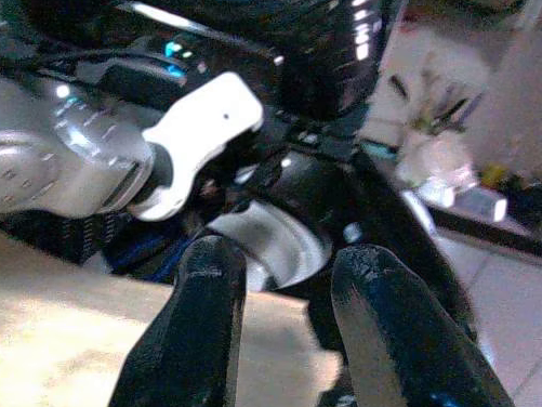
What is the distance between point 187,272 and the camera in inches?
3.22

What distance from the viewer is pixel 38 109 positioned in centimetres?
22.4

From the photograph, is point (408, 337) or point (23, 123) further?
point (23, 123)

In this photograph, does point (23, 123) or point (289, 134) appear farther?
point (289, 134)

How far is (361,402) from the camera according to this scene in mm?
82

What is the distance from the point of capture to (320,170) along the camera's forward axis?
621mm

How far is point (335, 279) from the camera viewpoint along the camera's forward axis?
0.332 ft

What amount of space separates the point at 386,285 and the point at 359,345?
13mm

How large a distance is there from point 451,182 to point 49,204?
1056 millimetres

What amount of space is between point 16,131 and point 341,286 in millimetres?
180

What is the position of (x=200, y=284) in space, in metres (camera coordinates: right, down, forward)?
(-0.013, 0.014, 0.078)

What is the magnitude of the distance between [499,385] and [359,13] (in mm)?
518

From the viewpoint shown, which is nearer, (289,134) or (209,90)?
(209,90)

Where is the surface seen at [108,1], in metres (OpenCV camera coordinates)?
(-0.195, -0.242, 0.526)

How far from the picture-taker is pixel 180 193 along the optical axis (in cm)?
29.9

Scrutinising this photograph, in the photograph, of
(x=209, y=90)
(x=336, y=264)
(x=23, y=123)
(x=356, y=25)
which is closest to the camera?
(x=336, y=264)

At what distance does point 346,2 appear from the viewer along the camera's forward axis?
506mm

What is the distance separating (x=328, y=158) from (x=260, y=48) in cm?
18.3

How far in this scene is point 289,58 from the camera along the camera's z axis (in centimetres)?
55.0

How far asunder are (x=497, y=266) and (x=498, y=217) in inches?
6.07

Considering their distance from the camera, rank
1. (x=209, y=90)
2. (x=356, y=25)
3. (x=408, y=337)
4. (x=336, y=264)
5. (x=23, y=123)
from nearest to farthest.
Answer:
(x=408, y=337) < (x=336, y=264) < (x=23, y=123) < (x=209, y=90) < (x=356, y=25)

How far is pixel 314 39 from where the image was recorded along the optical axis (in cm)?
53.2

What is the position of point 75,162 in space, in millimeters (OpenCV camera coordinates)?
(-105, -22, 232)
